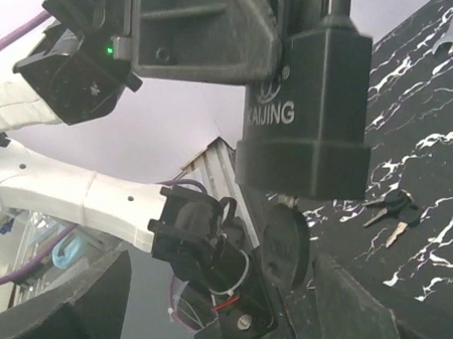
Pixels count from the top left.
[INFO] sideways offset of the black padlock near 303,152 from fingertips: 3.0 centimeters to the right
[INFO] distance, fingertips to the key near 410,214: 36.5 centimeters
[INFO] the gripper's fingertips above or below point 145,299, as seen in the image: above
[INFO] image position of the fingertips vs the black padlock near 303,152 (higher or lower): lower
